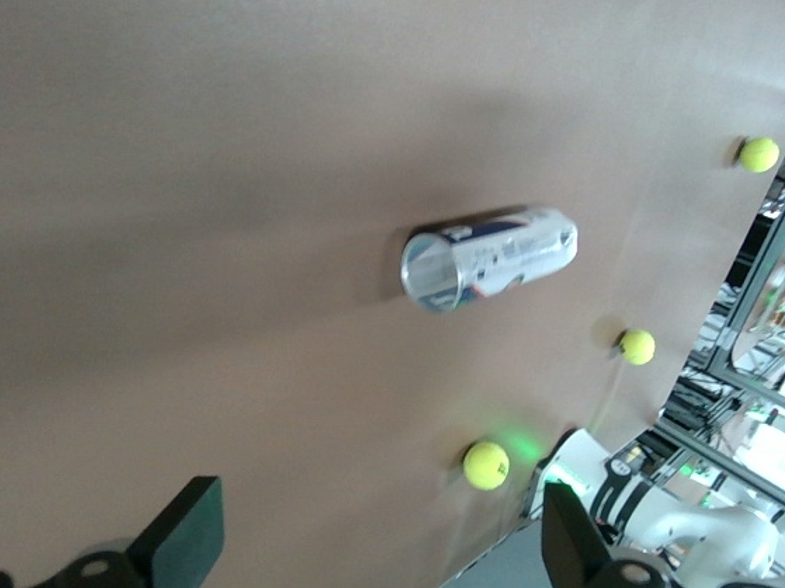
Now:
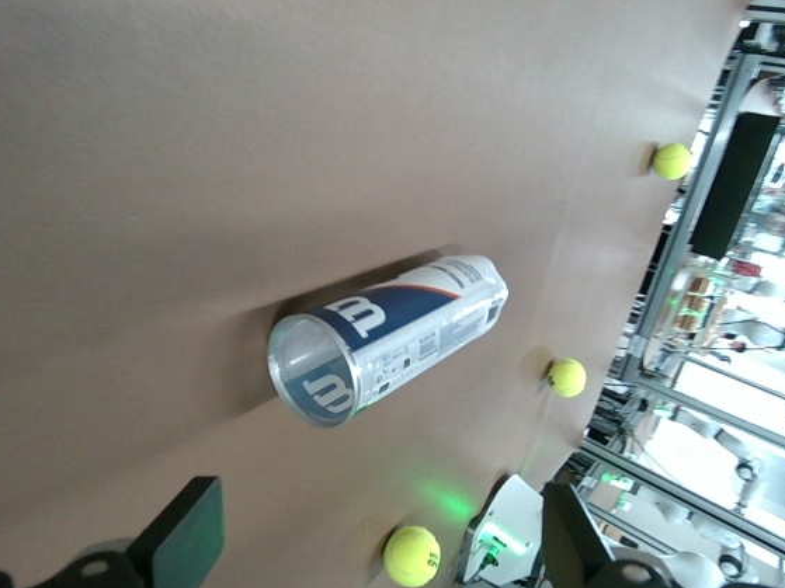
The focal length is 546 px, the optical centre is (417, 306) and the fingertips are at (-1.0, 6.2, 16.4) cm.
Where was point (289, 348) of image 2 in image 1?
[415, 255]
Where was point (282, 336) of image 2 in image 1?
[411, 246]
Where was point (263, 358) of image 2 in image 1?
[394, 263]
